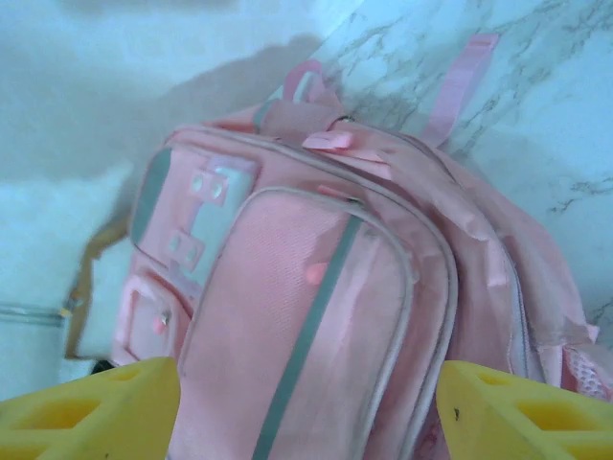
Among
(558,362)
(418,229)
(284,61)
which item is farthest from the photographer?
(284,61)

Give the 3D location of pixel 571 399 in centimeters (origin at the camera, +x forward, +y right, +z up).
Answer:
(7.0, 5.0, -3.1)

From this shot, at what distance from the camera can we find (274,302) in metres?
0.255

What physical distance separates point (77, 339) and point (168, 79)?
0.473m

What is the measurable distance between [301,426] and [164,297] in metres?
0.213

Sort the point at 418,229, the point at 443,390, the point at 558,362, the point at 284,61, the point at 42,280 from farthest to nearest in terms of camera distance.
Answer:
the point at 42,280 > the point at 284,61 > the point at 418,229 > the point at 558,362 > the point at 443,390

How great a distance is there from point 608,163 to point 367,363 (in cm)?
20.6

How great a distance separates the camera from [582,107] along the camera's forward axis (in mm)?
264

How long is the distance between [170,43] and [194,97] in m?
0.079

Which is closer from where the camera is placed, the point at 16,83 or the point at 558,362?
the point at 558,362

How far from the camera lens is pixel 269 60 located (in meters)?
0.485

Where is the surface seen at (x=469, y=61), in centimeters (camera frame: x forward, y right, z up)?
(33.3, 14.6, 15.3)

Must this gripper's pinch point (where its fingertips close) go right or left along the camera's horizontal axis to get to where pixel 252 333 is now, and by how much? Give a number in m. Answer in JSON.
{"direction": "left", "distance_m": 0.038}

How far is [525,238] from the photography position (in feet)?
0.671

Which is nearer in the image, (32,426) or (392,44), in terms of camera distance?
(32,426)

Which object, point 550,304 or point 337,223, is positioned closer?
point 550,304

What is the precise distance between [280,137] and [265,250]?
0.372 feet

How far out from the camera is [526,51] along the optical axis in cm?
30.1

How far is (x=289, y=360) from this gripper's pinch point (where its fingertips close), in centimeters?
14.6

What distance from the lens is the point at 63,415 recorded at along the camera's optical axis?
0.236ft

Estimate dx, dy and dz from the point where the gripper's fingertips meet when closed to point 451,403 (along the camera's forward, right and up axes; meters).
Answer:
(-0.007, 0.033, -0.003)

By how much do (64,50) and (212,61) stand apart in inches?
6.27

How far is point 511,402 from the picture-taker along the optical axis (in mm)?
69

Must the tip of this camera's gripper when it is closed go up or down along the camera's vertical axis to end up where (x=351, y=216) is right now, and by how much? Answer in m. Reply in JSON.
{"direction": "up", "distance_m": 0.047}

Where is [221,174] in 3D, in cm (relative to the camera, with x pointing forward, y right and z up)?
(33.3, -7.5, 5.1)

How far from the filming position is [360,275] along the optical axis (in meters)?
0.223

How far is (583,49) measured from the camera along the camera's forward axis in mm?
273
